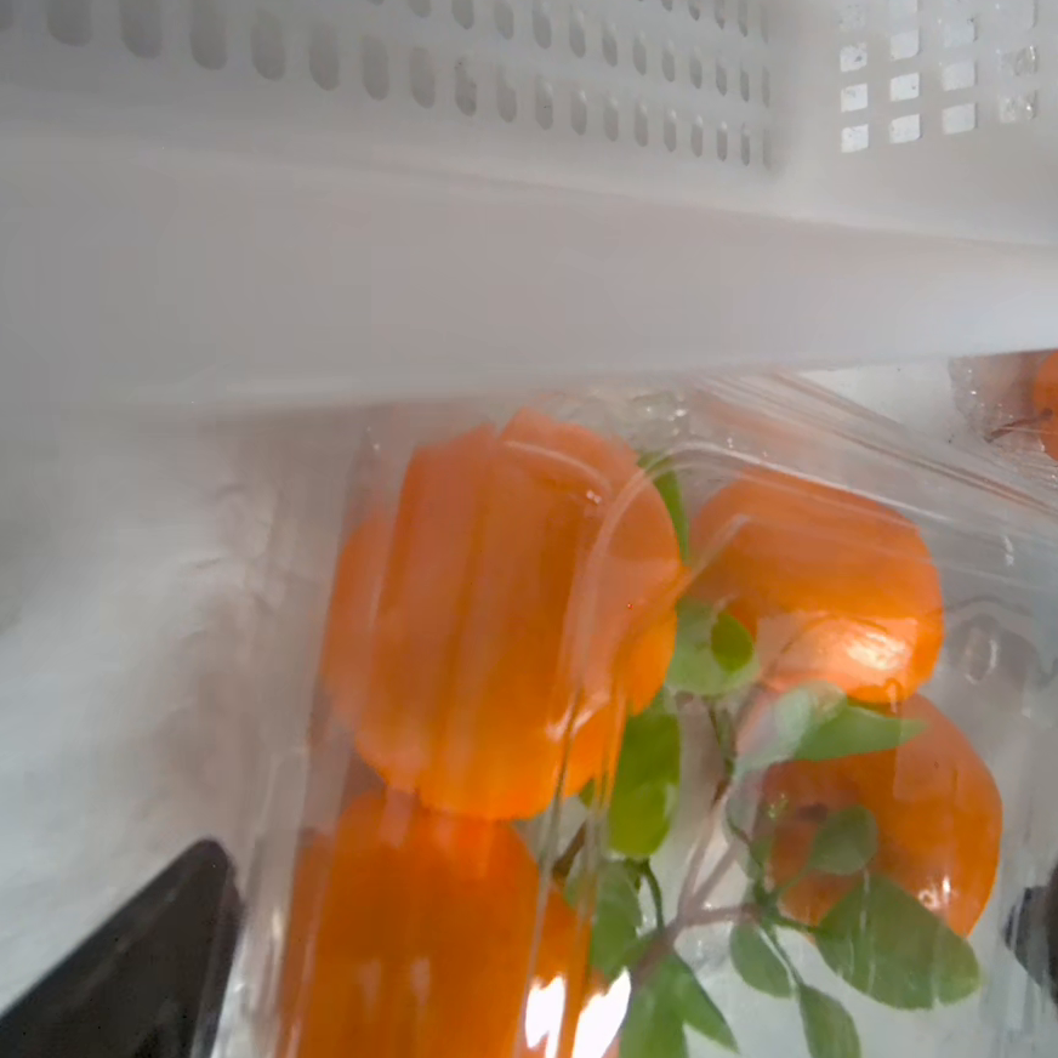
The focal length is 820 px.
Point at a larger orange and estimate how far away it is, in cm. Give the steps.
Pixel: (444, 1040)
Edges: (280, 975), (587, 975)
Apparent size = 587 − 280 = 307 px
Real size ≈ 4.8 cm
Depth = focal length × real size / apparent size = 820 × 4.8 / 307 = 12.8 cm
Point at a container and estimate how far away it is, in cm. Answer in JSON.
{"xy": [541, 44], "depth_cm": 18.5}
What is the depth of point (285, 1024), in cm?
12.5
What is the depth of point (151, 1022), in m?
0.079
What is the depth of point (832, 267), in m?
0.083
